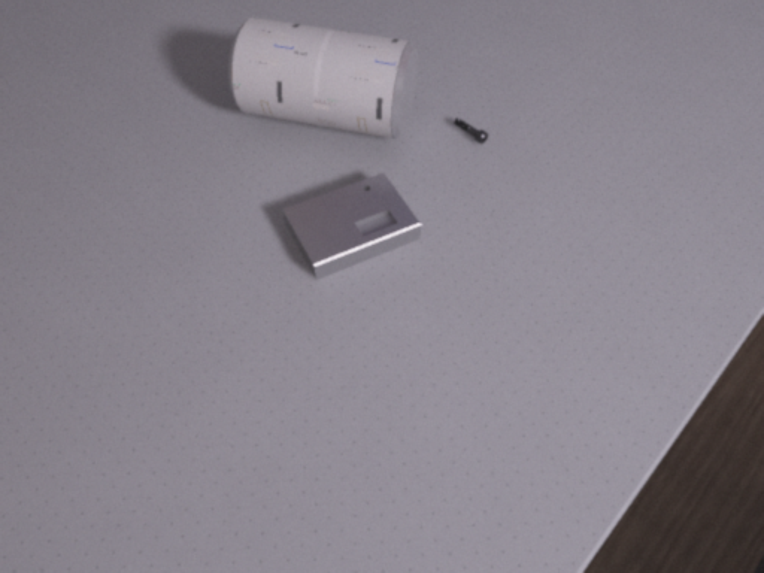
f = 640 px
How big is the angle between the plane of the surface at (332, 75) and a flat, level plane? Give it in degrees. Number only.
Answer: 48
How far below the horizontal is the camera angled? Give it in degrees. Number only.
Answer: 54
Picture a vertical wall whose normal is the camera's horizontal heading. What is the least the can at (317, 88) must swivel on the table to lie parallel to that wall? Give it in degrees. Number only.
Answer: 15
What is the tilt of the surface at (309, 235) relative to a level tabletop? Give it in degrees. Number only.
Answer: 1
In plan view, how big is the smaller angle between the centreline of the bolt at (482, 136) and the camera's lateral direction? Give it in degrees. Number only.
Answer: 46
